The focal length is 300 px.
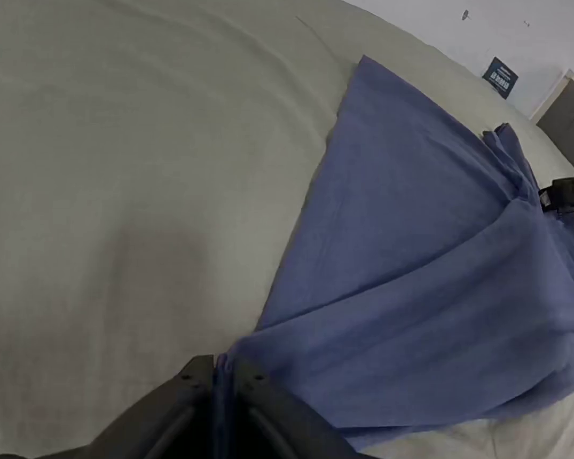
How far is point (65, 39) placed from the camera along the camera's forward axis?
187 millimetres

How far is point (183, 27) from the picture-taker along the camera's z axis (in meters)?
0.255

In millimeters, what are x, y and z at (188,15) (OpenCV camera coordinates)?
(-100, -248, 279)

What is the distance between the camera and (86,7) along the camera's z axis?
0.236m

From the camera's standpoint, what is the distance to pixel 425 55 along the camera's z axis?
647mm

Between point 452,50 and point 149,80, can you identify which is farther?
point 452,50

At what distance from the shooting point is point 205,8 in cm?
31.0

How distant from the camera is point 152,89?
184 mm

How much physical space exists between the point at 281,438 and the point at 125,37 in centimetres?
31.0

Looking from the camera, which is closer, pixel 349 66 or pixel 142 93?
pixel 142 93

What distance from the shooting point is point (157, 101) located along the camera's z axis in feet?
0.585

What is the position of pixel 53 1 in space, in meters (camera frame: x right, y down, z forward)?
(-0.278, -0.303, 0.231)

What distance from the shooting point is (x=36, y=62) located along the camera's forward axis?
15.9cm

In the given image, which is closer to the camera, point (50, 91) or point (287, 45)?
point (50, 91)

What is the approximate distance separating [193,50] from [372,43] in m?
0.371

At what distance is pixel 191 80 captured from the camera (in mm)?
203

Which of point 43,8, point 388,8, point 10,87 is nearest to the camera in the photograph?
point 10,87

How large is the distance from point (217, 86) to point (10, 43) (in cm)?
21.4

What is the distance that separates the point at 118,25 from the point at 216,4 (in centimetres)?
16.7

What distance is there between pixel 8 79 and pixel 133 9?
7.41 inches

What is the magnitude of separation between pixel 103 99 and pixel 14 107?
65 mm

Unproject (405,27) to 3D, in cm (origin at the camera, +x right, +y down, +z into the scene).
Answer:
(44.4, -68.9, 86.7)

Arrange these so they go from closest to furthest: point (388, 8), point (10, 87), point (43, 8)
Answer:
point (10, 87), point (43, 8), point (388, 8)
